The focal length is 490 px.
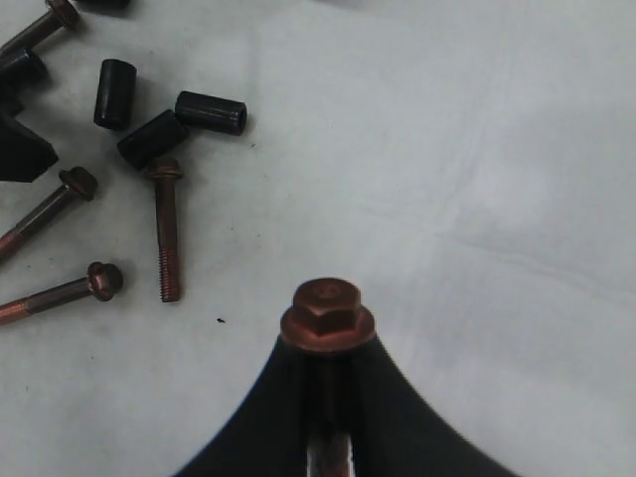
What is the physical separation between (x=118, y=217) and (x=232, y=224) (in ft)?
0.194

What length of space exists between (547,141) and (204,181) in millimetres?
176

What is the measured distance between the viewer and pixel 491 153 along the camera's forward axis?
0.248 metres

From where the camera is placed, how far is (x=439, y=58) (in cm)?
25.7

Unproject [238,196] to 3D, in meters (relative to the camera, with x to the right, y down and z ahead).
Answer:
(-0.043, -0.011, 0.252)

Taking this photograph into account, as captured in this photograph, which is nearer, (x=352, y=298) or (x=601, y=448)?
(x=352, y=298)

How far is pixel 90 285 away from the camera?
0.770ft

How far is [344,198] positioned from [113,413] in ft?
0.506

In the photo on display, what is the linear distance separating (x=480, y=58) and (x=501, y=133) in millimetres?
42

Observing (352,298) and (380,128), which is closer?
(352,298)

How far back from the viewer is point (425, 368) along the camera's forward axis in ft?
0.767

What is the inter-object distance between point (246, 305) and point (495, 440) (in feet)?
0.433

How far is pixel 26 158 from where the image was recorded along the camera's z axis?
210mm

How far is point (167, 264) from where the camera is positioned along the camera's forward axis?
0.792ft

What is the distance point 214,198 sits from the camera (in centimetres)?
25.3

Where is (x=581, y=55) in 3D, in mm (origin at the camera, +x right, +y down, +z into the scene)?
(133, -83, 253)

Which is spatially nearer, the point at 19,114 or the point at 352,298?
the point at 352,298

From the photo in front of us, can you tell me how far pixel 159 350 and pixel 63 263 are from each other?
6.7 centimetres

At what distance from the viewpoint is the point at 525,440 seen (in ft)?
0.741

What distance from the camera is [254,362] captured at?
239 mm

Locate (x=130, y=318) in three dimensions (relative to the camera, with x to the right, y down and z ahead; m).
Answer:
(-0.095, 0.051, 0.246)
